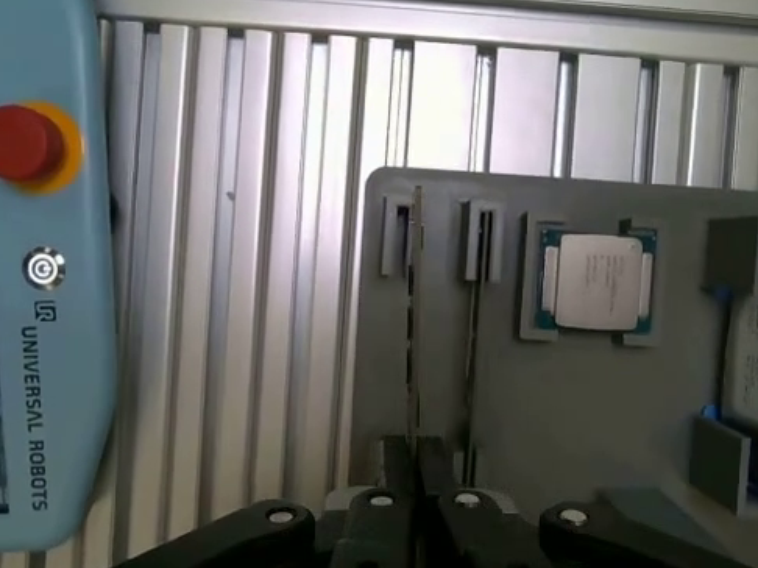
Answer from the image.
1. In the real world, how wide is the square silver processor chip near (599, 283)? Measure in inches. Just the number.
1.5
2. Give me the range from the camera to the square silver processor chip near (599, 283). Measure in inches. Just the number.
10.8
